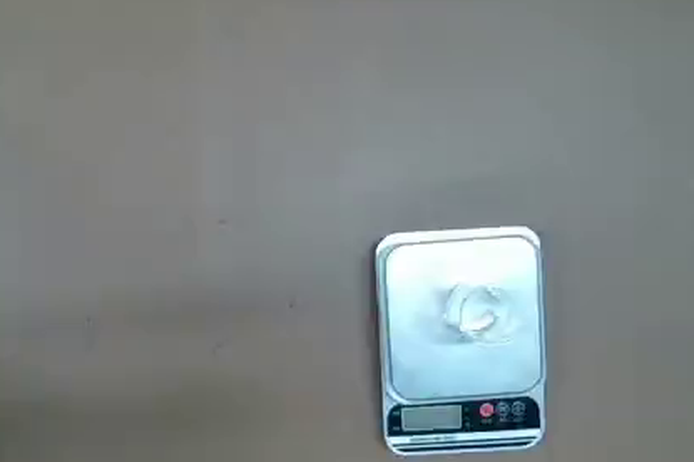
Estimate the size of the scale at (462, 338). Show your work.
Actual size ≈ 19.8 cm
Edge pixels: (456, 231), (467, 448)
Size in the image = √((467 - 456)² + (448 - 231)²) = 217 px
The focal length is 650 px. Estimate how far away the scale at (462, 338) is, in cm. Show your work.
Depth = focal length · actual size / size in the image = 650 · 19.8 / 217 = 59.3 cm
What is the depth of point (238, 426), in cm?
61.1
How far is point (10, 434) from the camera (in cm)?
61.6
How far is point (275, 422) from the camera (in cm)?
61.1
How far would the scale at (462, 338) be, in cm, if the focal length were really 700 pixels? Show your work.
Depth = focal length · actual size / size in the image = 700 · 19.8 / 217 = 63.9 cm
